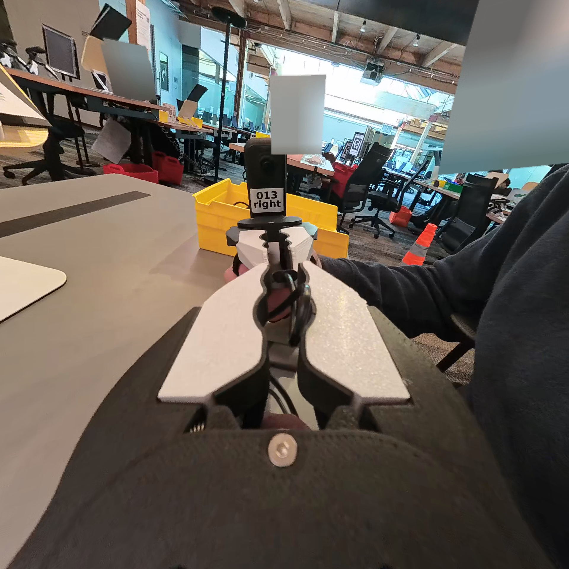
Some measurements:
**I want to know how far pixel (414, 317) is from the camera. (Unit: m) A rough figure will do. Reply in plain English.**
From the viewpoint of this photo, pixel (414, 317) is 0.37 metres away.

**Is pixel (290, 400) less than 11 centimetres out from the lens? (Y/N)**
N

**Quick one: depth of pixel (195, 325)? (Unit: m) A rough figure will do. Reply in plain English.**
Pixel (195, 325) is at a depth of 0.08 metres.

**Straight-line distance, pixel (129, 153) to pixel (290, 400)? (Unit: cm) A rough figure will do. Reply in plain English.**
The Euclidean distance from pixel (129, 153) to pixel (290, 400) measures 406 centimetres.

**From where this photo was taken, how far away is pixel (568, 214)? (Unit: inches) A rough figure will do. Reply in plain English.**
Pixel (568, 214) has a depth from the camera of 10 inches.

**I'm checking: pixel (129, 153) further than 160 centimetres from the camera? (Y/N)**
Y

